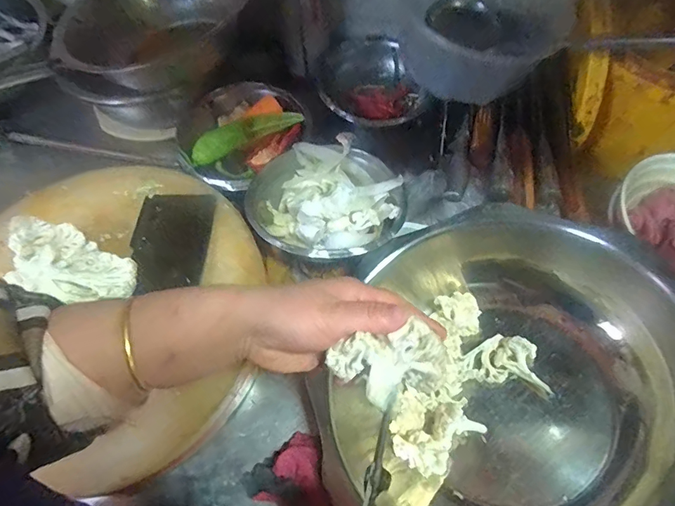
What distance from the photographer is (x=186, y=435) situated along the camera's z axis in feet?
1.538

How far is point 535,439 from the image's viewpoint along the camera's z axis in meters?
0.471

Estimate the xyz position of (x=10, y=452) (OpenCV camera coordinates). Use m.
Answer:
(-0.190, 0.116, 0.260)

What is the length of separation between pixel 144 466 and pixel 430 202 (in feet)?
1.534

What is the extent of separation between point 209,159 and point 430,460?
0.492 meters

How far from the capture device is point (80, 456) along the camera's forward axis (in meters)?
0.461

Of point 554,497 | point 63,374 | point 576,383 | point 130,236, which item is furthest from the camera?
point 130,236

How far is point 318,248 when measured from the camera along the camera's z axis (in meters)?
0.511

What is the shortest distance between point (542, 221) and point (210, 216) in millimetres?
405

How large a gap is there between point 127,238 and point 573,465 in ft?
1.888

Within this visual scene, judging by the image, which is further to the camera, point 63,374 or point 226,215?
point 226,215

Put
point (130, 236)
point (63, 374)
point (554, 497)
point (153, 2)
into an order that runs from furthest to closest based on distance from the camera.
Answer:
1. point (153, 2)
2. point (130, 236)
3. point (554, 497)
4. point (63, 374)

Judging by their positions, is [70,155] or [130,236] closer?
[130,236]

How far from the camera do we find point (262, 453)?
519mm

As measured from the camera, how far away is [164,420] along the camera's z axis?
0.476 meters

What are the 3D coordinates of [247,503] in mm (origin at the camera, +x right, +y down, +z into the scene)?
(-100, 278, 493)

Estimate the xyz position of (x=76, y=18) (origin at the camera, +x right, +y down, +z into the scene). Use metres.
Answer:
(-0.374, -0.336, 0.638)

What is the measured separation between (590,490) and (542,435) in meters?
0.064

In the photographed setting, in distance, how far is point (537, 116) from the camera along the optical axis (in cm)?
60.0

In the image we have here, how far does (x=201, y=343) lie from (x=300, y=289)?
3.07 inches

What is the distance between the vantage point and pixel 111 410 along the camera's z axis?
30.9 cm

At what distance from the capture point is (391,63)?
772 millimetres

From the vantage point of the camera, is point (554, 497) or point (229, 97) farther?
point (229, 97)
